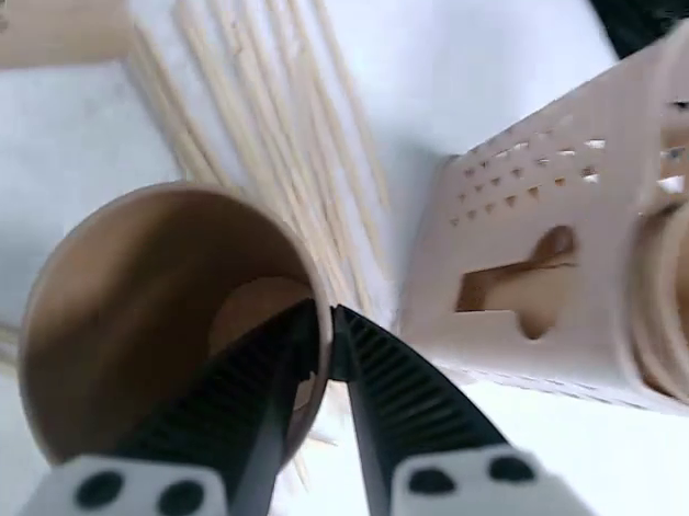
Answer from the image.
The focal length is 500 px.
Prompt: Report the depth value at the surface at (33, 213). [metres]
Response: The surface at (33, 213) lies at roughly 0.23 m from the camera.

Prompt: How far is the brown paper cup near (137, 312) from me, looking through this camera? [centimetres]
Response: Seen from the camera, the brown paper cup near (137, 312) lies at a depth of 17 cm.

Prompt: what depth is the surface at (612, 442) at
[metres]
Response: The surface at (612, 442) is at a depth of 0.36 m.

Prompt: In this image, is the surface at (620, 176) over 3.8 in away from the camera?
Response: Yes

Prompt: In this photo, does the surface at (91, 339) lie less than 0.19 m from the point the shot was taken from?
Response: Yes

